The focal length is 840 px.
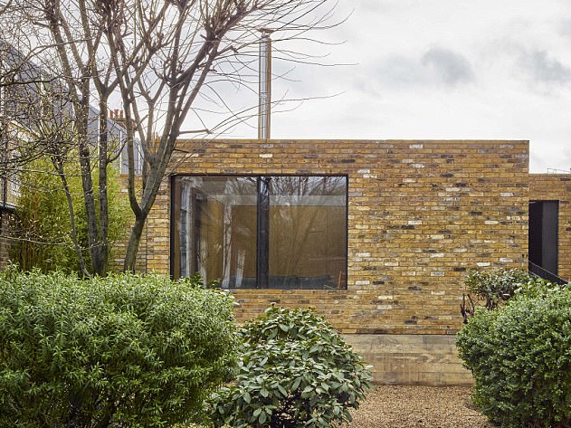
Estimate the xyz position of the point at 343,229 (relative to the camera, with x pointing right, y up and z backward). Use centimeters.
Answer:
(113, -30, -1636)

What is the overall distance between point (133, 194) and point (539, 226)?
19.2 meters

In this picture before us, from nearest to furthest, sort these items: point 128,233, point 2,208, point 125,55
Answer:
point 125,55 → point 2,208 → point 128,233

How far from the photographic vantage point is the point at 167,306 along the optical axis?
21.4ft

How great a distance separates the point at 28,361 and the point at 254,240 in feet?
34.9

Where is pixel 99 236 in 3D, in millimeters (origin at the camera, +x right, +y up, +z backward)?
(-1993, -243, -9159)

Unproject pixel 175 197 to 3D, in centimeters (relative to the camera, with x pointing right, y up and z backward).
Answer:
(-218, 32, -1672)

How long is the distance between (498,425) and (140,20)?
5.87 metres

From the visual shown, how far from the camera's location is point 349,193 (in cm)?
1614

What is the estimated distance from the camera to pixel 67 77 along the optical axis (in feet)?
20.3

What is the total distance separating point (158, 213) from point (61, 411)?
33.7 feet

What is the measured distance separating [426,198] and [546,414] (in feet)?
25.2

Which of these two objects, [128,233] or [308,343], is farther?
[128,233]

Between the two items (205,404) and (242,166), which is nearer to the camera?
(205,404)

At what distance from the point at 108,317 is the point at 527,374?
174 inches

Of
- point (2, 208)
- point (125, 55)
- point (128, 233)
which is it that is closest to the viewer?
point (125, 55)

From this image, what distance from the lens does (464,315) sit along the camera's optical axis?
1367 centimetres

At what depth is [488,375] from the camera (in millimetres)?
8964

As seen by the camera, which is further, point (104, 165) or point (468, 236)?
point (468, 236)

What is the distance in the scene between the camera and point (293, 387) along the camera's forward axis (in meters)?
7.81

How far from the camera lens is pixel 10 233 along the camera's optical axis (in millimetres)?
14592

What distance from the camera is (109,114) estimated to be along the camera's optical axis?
927 centimetres

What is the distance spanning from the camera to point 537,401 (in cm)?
840
